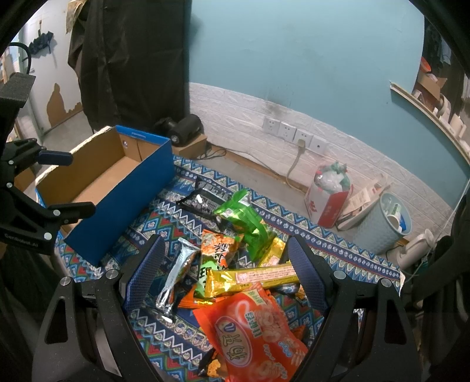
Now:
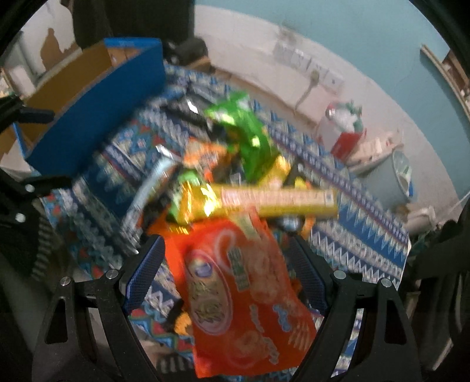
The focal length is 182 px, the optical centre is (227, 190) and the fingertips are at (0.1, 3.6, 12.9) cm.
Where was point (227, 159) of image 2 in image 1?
[235, 247]
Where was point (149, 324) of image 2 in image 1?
[184, 373]
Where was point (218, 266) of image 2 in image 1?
[239, 324]
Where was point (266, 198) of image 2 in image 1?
[267, 274]
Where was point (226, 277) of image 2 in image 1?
[245, 330]
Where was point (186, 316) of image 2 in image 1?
[216, 361]
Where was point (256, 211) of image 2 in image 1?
[261, 284]
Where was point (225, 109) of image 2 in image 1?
[231, 210]
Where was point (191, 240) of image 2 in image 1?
[217, 309]
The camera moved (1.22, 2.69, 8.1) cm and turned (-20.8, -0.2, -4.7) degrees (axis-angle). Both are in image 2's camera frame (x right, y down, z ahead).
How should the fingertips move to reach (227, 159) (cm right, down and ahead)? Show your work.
Match in image 1: (235, 247)
Lens distortion: too large to triangulate
Depth ~ 24.2 cm
Right of the camera = (x - centre x) * depth / focal length = (227 - 227) * 24.2 / 182 = 0.0 cm
Down from the camera = (y - centre y) * depth / focal length = (159 - 190) * 24.2 / 182 = -4.1 cm
Offset = (right, down, depth) - fingertips = (0.0, -4.1, 24.2) - (0.1, 3.6, 12.9) = (-0.1, -7.7, 11.3) cm
If I closed now, would that point be between the fingertips? no
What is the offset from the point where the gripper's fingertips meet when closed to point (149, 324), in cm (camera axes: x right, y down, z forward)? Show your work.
Match in image 1: (184, 373)
Lens distortion: too large to triangulate
Depth ~ 16.2 cm
Right of the camera ~ -9.6 cm
Down from the camera ~ 16.5 cm
Offset = (right, down, depth) - fingertips = (-9.6, 16.5, 16.2) - (0.1, 3.6, 12.9) = (-9.7, 12.9, 3.3) cm
If I closed now, would that point be between the fingertips? no
